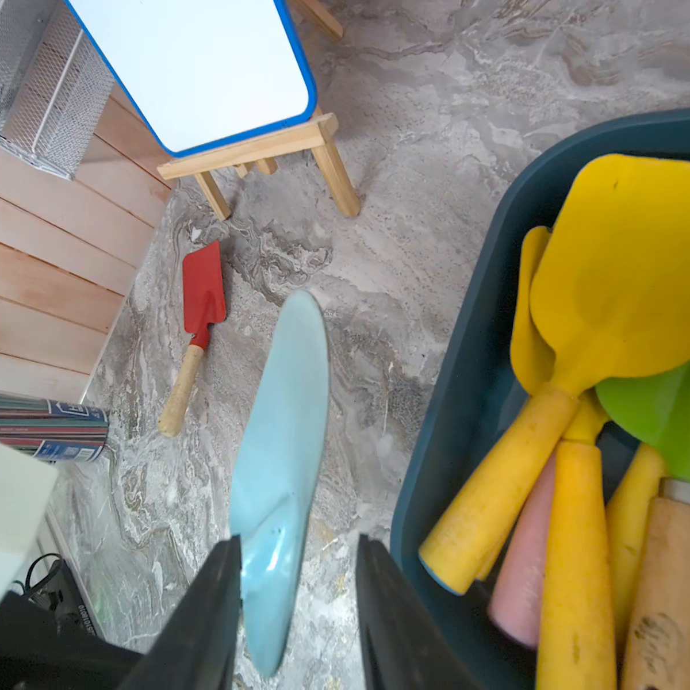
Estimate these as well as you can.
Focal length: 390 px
Which way the big yellow plastic shovel at x=666, y=231 moves to reach the red shovel at x=203, y=281, left or right in the image: left.
the location of the pale blue trowel at x=268, y=605 relative to the red shovel at x=203, y=281, in camera left/right, up/down, forward/back: 0.100 metres right, 0.138 metres down and 0.314 metres back
the on-screen vertical direction for getting the pale blue trowel at x=268, y=605 to the big yellow plastic shovel at x=666, y=231 is up
the depth move for the big yellow plastic shovel at x=666, y=231 to reach the red shovel at x=203, y=281, relative to the camera, is farther
